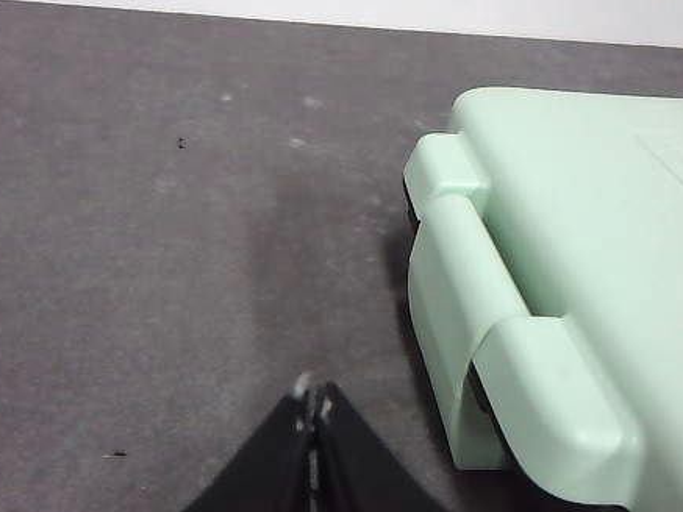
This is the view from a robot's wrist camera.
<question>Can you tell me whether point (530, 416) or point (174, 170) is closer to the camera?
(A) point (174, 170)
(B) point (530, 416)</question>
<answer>(B)</answer>
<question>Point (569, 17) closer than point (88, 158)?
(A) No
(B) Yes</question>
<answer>(A)</answer>
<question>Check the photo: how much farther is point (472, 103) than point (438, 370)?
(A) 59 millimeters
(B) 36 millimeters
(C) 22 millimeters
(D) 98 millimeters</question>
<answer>(A)</answer>
